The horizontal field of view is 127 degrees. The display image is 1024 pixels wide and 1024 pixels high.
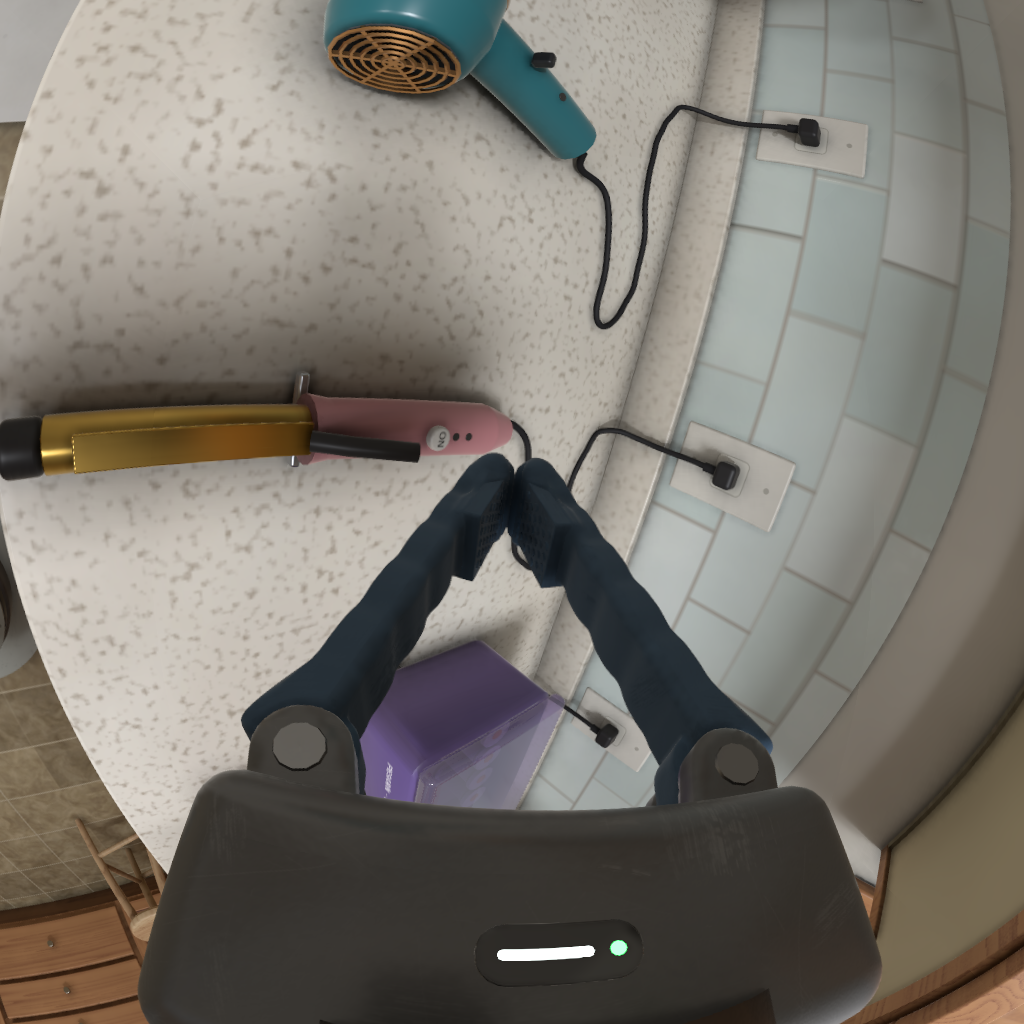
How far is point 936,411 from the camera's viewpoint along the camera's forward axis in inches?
10.33

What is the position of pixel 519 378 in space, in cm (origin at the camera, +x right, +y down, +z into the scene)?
(0.6, -10.0, 33.7)

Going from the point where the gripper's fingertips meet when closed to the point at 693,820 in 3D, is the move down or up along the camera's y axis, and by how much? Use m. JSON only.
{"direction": "down", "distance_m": 0.051}

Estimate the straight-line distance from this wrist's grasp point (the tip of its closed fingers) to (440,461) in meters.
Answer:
0.15

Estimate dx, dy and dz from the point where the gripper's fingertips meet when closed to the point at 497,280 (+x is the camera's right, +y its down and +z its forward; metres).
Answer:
(-0.009, -0.146, 0.104)

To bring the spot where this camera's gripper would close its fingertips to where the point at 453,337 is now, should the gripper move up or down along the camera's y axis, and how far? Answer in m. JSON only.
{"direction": "up", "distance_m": 0.103}

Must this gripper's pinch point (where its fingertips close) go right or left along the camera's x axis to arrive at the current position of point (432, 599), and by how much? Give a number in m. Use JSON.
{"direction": "left", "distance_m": 0.021}

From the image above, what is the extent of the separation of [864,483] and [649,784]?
42.7 centimetres

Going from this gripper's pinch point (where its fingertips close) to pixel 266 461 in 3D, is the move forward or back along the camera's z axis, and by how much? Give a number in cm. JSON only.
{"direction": "forward", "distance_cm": 4.6}

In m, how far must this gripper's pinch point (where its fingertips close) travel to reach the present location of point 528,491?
0.02

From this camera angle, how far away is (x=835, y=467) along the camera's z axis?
33.4 cm

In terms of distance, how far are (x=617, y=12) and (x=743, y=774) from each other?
0.49 metres

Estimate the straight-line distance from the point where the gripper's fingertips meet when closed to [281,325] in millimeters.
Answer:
144

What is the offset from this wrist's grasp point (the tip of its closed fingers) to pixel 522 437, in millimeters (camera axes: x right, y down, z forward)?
(9, -51, 186)

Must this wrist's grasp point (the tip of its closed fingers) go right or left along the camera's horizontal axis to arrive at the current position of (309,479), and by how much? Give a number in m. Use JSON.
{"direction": "left", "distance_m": 0.116}

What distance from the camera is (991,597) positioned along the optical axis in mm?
237

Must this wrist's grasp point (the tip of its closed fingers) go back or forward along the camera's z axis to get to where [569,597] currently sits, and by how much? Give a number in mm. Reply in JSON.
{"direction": "back", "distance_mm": 39}

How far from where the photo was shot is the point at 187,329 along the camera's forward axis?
0.16 m

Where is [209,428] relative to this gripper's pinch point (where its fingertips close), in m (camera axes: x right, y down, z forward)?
(-0.124, -0.027, -0.017)

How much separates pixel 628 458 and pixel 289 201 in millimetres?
387
